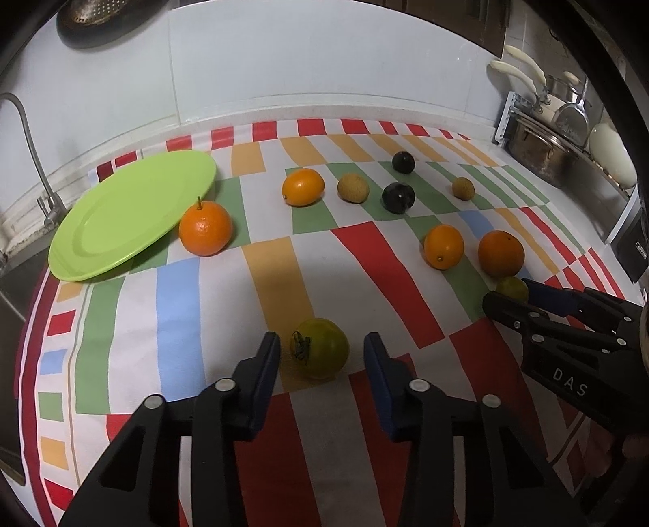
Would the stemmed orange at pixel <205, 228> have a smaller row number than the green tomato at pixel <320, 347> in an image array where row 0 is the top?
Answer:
yes
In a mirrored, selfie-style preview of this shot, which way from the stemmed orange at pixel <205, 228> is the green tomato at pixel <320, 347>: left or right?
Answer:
left
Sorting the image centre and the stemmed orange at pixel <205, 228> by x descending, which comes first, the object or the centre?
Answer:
the centre
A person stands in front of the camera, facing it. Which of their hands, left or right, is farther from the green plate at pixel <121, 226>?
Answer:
left
